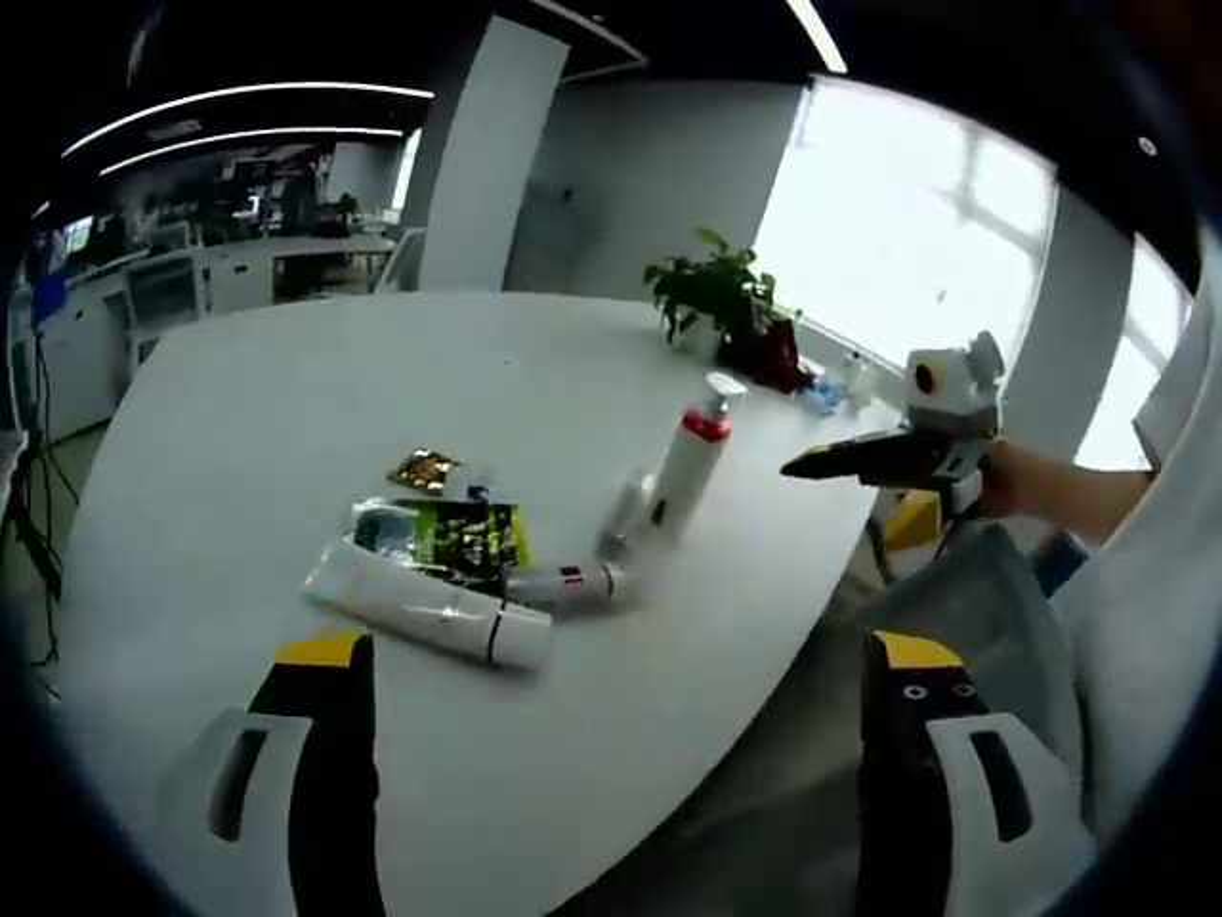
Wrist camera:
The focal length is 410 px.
Suppose the bottle near (701, 434) and the small gold packet near (426, 469) switched positions. On which side of the bottle near (701, 434) would the small gold packet near (426, 469) then be, left or right?
right
If you scatter-plot the objects' pixel coordinates on matplotlib's default y-up axes without inverting them, which of the plant or the small gold packet near (426, 469) is plotted lower?
the plant
To make the plant's bounding box enclose the small gold packet near (426, 469) as well, do you extend it on the right or left side?
left
Zoomed in at the top of this image and scrolling down, which of the plant or the small gold packet near (426, 469) comes into view first?
the plant
Of the plant and the small gold packet near (426, 469), is the small gold packet near (426, 469) the one that isn't nearer the camera?
no
